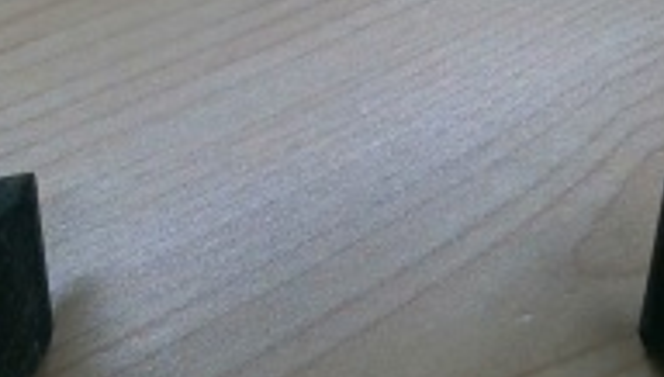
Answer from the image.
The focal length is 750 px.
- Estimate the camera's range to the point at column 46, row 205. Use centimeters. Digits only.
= 10.9
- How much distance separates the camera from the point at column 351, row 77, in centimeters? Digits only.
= 12.2
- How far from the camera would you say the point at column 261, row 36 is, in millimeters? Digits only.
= 125
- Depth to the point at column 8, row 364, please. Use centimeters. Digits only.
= 7.8
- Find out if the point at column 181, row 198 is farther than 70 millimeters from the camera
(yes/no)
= Yes
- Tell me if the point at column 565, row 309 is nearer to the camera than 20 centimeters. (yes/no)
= Yes
